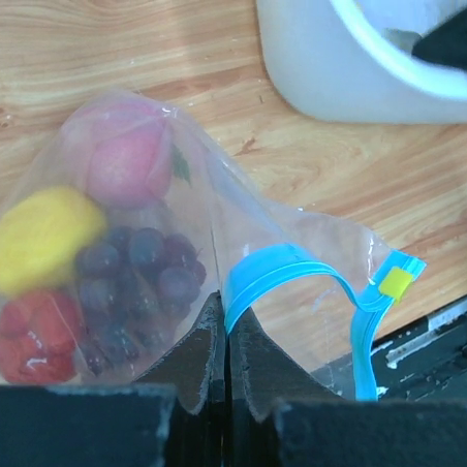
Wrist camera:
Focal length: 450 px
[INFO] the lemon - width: 56mm
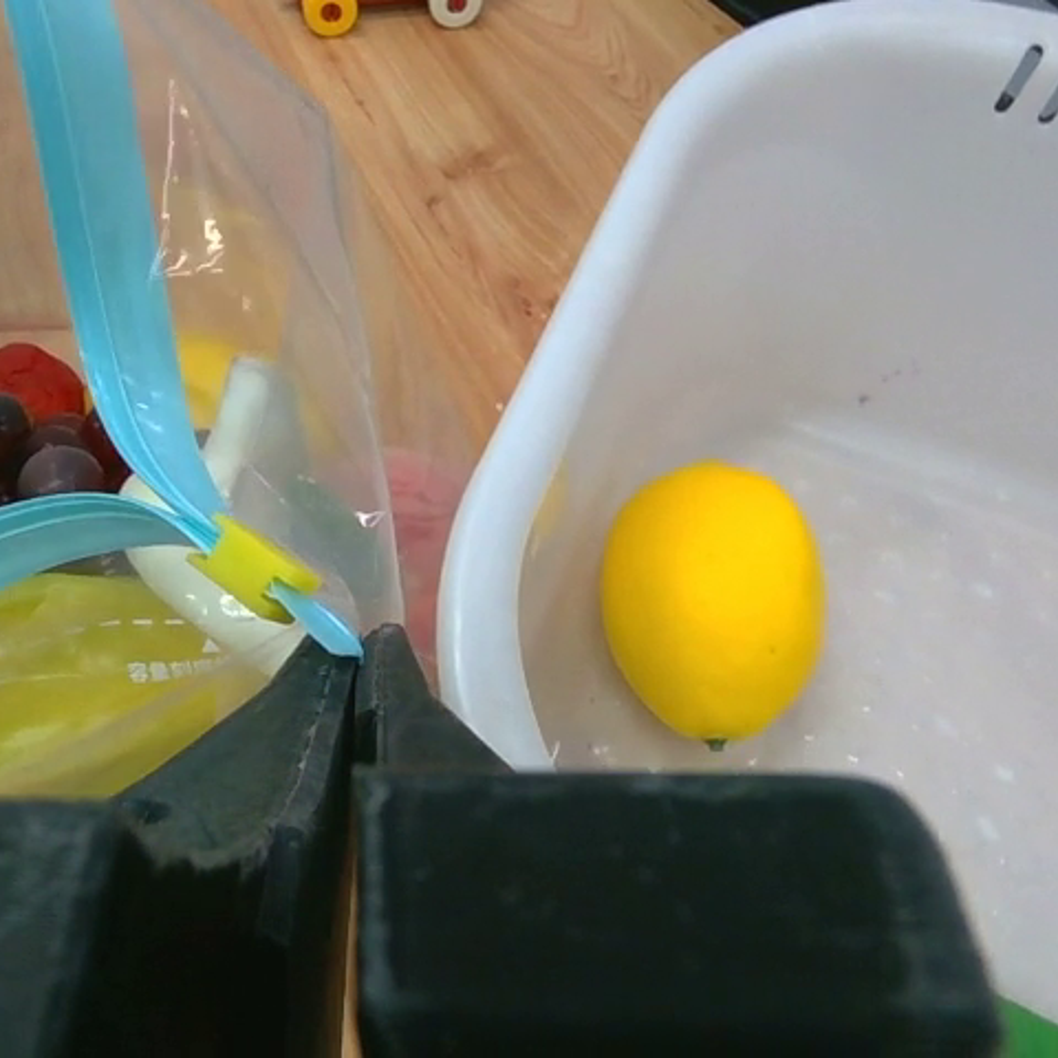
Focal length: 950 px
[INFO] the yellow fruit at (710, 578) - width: 63mm
